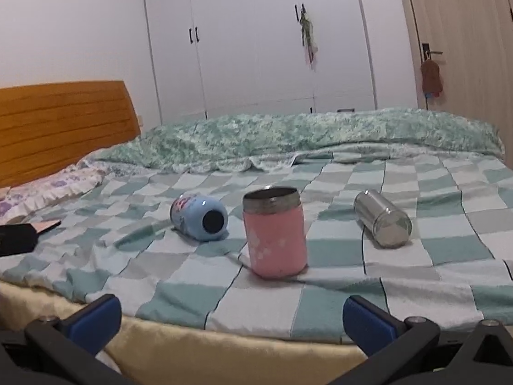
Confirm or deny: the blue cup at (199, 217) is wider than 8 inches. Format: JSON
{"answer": false}
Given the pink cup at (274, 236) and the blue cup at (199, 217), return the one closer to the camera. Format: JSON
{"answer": "pink cup"}
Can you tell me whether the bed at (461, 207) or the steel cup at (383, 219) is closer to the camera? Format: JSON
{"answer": "steel cup"}
